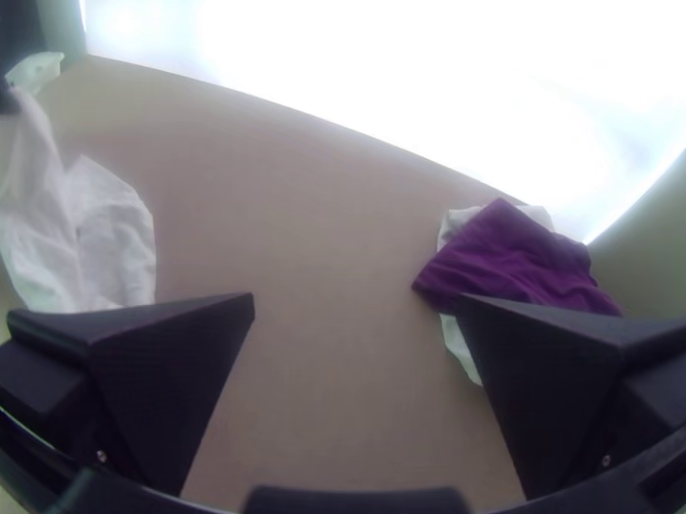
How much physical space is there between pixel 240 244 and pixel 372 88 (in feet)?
1.661

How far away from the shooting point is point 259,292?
37.9 centimetres

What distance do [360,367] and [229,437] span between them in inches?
6.46

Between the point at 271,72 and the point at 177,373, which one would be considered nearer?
the point at 177,373

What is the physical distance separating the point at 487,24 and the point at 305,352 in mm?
636

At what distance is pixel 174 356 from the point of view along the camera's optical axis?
66 mm

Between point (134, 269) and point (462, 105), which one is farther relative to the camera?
point (462, 105)

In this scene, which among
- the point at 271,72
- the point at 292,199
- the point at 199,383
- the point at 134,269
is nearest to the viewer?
the point at 199,383

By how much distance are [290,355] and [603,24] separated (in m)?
0.750

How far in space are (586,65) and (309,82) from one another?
645 millimetres

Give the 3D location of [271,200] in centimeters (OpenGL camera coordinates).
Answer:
(-10.0, 7.6, -44.4)

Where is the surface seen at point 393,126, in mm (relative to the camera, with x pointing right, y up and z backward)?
(122, 315, -746)

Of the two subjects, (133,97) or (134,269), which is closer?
(134,269)

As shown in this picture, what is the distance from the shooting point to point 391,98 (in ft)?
2.261

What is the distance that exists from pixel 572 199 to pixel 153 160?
3.011 feet

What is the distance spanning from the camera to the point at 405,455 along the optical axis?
1.018 ft

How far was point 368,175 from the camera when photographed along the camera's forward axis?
1.629ft

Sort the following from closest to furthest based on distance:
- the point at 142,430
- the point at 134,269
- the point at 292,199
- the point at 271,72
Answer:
the point at 142,430 → the point at 134,269 → the point at 292,199 → the point at 271,72

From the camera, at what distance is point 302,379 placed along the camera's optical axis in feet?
1.112

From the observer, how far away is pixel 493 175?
2.408 ft

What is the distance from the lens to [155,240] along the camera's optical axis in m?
0.384

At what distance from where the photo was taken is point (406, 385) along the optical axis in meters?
0.351

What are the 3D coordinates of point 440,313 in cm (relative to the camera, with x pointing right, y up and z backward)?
(12.0, -7.2, -39.5)
